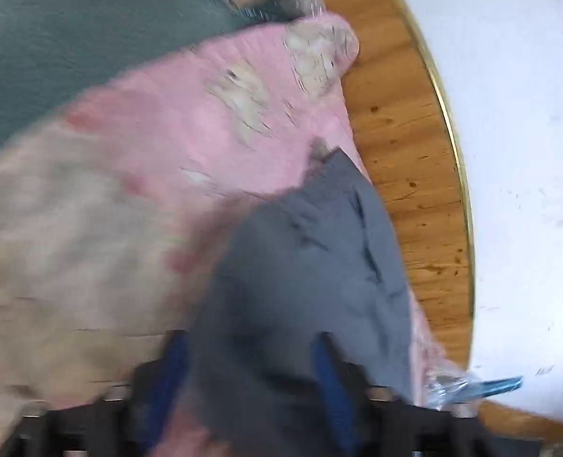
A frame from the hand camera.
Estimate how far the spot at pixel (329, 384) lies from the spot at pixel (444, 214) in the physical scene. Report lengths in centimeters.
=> ~71.2 cm
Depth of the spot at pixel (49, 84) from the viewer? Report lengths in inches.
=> ~4.5 in
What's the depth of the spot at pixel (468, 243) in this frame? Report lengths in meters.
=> ~0.695 m
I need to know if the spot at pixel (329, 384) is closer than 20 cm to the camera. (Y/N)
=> Y
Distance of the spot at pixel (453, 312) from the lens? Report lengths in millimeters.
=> ~897 mm
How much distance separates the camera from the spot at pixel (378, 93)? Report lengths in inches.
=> ~20.8 in
